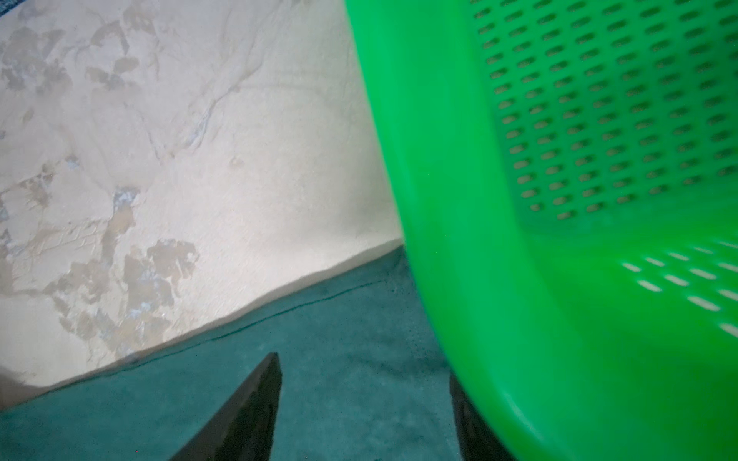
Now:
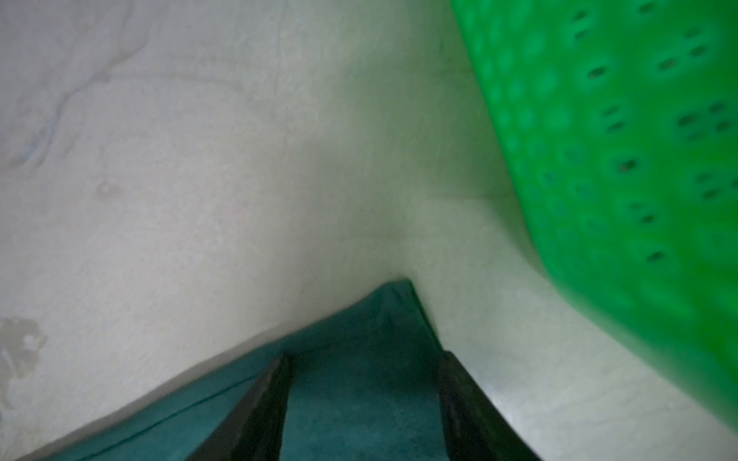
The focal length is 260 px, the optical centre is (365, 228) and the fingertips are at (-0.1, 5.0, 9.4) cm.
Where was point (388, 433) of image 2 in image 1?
[402, 352]
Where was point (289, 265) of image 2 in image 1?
[348, 218]
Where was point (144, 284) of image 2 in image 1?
[255, 225]
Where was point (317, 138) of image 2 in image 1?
[371, 127]
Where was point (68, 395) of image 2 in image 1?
[210, 292]
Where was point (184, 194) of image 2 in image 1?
[282, 166]
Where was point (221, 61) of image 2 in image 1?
[308, 73]
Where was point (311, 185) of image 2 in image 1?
[365, 161]
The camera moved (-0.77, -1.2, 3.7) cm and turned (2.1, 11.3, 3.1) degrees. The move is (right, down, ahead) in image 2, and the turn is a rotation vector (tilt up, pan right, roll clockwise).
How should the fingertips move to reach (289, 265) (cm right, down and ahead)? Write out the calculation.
Match in image 1: (348, 218)
Lens distortion: small, but non-square pixels can throw off triangulation
Depth ≈ 9.9 cm
Right of the camera = (x - centre x) · depth / focal length = (289 - 365) · 9.9 / 260 = -2.9 cm
Down from the camera = (y - centre y) · depth / focal length = (265 - 228) · 9.9 / 260 = 1.4 cm
From the fingertips = (right, down, depth) - fingertips = (-2.9, 1.4, 9.9) - (-0.1, 5.0, 9.4) = (-2.8, -3.6, 0.5) cm
Between the fingers? no
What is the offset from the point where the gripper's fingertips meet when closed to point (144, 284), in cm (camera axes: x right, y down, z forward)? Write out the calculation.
Match in image 1: (255, 225)
Lens distortion: small
Without the rotation = (255, 225) rotated by (-2.1, -11.3, -3.1) degrees = (188, 243)
Shift in x = 188 - 144 = 44 px
Pixels from centre = 188 - 365 = -177 px
Depth = (focal length · move right - pixels from centre · move ahead) / shift = (260 · (-0.77) - (-177) · 3.7) / 44 = (-200.2 - (-654.9)) / 44 = 454.7 / 44 = 10.3 cm
Right of the camera = (x - centre x) · depth / focal length = (144 - 365) · 10.3 / 260 = -8.8 cm
Down from the camera = (y - centre y) · depth / focal length = (284 - 228) · 10.3 / 260 = 2.2 cm
From the fingertips = (right, down, depth) - fingertips = (-8.8, 2.2, 10.3) - (-0.1, 5.0, 9.4) = (-8.7, -2.8, 0.9) cm
Between the fingers? no
